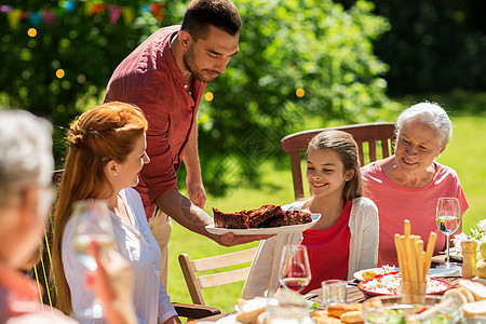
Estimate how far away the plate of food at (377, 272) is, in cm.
287.5
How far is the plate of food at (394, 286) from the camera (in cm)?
262.9
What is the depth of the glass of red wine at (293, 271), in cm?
216.2
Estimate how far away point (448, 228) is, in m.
3.076
